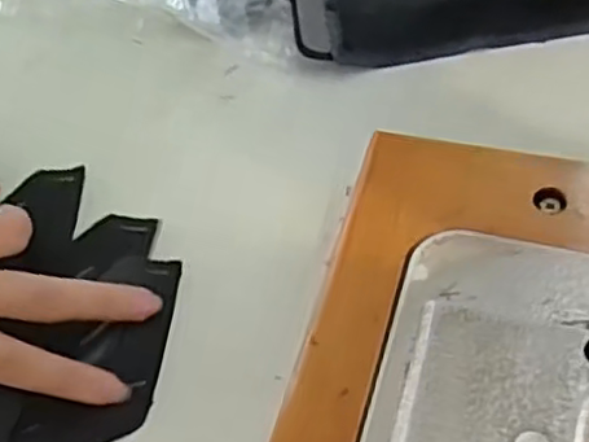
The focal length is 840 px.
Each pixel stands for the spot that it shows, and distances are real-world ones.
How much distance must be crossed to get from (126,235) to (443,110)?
17.4 cm

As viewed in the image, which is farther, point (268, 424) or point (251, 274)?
point (251, 274)

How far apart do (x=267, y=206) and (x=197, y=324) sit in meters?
0.073

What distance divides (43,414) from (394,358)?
13.9 cm

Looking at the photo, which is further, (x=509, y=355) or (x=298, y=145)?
(x=298, y=145)

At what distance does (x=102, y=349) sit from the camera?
0.348m

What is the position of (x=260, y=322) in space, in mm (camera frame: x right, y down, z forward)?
(-14, 43, 355)

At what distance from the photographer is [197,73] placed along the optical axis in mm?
471

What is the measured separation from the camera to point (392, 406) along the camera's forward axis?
30.5 centimetres

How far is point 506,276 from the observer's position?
1.083 ft

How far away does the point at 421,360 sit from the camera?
0.310m

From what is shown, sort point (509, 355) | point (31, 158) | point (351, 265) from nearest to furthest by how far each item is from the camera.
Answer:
point (509, 355) < point (351, 265) < point (31, 158)

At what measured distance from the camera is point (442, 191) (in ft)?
1.186

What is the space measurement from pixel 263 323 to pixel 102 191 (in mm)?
115

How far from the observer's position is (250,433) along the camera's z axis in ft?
1.050

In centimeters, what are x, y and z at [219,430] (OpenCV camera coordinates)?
(-2.9, 8.1, 32.3)

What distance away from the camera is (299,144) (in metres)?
0.429

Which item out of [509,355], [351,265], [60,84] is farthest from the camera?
[60,84]

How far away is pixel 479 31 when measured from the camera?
47.7 cm

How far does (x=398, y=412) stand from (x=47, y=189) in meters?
0.210

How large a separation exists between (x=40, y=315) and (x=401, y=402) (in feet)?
0.472

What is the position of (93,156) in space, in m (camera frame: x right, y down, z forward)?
(-0.103, -0.033, 0.429)

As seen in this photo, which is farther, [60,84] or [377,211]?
[60,84]
